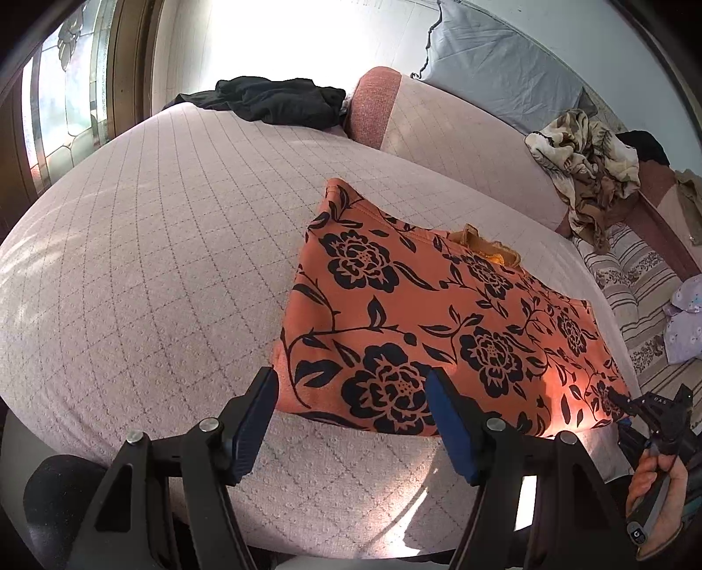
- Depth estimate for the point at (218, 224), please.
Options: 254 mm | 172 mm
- 254 mm
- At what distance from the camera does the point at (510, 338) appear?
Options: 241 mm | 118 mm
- 241 mm
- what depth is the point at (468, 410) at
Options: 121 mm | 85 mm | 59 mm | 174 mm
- 85 mm
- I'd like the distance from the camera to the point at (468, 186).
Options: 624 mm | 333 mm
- 624 mm
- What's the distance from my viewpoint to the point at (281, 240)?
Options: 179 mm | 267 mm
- 267 mm
